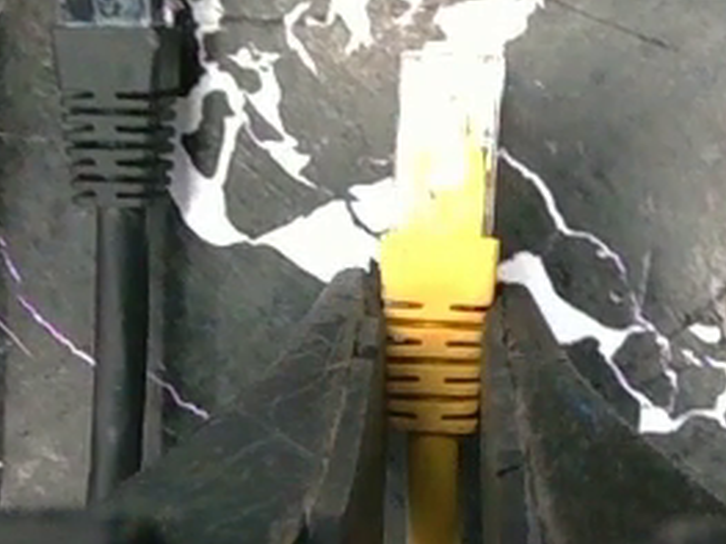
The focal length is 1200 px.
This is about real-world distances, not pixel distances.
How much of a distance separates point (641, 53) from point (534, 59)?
0.044 feet

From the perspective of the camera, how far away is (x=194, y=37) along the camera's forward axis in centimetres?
15.4

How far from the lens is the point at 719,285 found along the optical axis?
0.148 m

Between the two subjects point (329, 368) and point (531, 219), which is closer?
point (329, 368)

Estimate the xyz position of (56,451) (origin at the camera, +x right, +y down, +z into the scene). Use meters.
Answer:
(-0.041, 0.024, 0.167)

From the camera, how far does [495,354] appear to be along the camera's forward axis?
4.70 inches

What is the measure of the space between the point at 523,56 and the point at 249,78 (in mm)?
35

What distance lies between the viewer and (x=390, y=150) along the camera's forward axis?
0.499ft

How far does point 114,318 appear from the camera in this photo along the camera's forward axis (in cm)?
15.2

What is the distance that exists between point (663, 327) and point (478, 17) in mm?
46

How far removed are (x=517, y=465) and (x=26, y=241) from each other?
0.092m

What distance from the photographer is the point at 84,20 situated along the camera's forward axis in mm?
138

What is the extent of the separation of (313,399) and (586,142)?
60mm

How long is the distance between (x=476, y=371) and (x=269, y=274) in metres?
0.037

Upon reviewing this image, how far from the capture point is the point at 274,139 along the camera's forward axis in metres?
0.154

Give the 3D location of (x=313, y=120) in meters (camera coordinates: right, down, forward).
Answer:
(-0.006, -0.020, 0.153)

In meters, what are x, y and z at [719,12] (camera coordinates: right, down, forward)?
(0.044, -0.032, 0.142)

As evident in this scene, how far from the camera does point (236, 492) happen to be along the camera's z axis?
0.280 ft

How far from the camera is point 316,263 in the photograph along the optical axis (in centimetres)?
15.6
